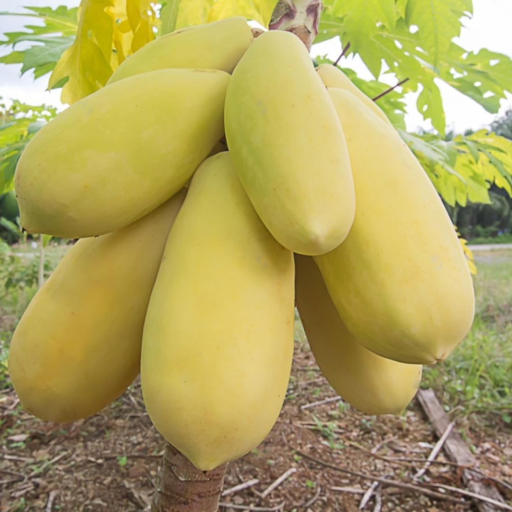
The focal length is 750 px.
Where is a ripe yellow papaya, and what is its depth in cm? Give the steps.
Location: (217, 323)
Edge pixels: (209, 469), (227, 154)
Size in the image = sqrt((227 - 209)^2 + (469 - 154)^2) = 316 px
Actual size: about 25.2 cm
Depth = focal length * actual size / size in the image = 750 * 25.2 / 316 = 59.8 cm
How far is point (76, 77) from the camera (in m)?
0.83
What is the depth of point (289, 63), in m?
0.61
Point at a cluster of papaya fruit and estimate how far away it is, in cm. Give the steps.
Location: (231, 242)
Edge pixels: (30, 232), (456, 239)
Size in the image = sqrt((456 - 30)^2 + (239 - 232)^2) = 426 px
Actual size: about 34.9 cm
Depth = focal length * actual size / size in the image = 750 * 34.9 / 426 = 61.4 cm
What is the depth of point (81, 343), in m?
0.65
